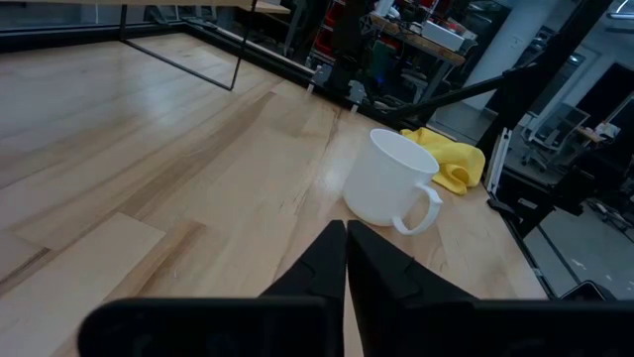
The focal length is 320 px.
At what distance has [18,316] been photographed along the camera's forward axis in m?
0.177

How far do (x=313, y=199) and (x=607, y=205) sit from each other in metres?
5.116

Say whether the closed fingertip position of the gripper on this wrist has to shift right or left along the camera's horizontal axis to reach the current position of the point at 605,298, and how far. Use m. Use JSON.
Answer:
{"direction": "right", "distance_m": 0.300}

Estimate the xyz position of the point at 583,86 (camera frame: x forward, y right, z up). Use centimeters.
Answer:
(447.3, 373.7, 134.0)

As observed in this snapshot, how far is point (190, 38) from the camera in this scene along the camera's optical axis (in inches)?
27.36

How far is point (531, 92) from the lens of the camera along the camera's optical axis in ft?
2.157

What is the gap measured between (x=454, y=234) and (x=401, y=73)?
2.867m

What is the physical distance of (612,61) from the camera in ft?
14.111

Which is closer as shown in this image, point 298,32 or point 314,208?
point 314,208

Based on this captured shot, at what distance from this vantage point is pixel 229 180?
0.347m

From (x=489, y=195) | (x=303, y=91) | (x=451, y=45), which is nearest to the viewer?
(x=489, y=195)

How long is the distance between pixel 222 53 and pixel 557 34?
0.673 meters

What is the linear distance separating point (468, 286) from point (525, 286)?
0.366 feet

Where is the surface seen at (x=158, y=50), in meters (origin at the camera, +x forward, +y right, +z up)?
(0.571, -0.288, 0.236)

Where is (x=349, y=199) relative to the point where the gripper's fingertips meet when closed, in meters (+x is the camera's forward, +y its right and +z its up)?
(0.275, 0.026, -0.002)

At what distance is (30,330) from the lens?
17.4cm

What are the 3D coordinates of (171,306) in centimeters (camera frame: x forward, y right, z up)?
(3.5, -1.6, -1.4)

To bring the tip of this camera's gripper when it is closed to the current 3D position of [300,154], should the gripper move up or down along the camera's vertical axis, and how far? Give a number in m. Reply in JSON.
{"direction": "up", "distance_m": 0.059}

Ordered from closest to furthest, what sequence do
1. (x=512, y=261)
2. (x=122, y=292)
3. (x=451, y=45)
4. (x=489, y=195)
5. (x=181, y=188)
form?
(x=122, y=292) → (x=181, y=188) → (x=512, y=261) → (x=489, y=195) → (x=451, y=45)

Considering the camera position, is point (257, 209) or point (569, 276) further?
point (569, 276)

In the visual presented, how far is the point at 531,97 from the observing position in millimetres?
661

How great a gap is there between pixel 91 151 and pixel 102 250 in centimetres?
12.4

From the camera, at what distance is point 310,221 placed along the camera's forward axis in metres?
0.347

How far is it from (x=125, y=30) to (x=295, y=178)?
430 millimetres

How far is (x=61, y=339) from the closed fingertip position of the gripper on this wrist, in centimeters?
18.1

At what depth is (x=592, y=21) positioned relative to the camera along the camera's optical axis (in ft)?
1.890

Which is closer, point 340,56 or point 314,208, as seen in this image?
point 314,208
